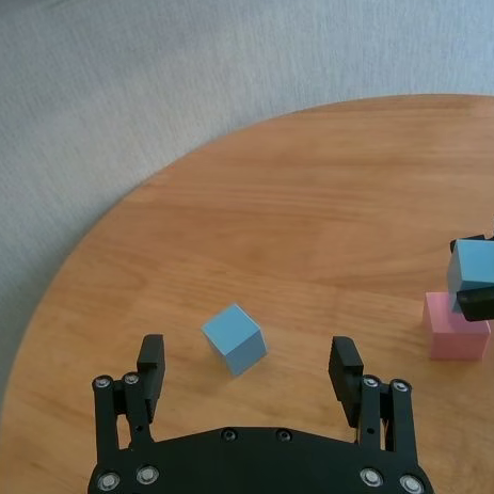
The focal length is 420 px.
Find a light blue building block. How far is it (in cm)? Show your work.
Location: (234, 334)
Edge pixels: (219, 313), (254, 362)
Span in the image = sqrt((254 - 219)^2 + (362 - 313)^2) = 60 px
Actual span ≈ 4.1 cm
Depth = focal length * actual span / span in the image = 420 * 4.1 / 60 = 28.7 cm
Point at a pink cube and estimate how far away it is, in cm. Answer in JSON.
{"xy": [457, 338], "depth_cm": 24.4}
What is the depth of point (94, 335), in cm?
34.8
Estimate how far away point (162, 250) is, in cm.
40.7
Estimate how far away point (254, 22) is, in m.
0.51
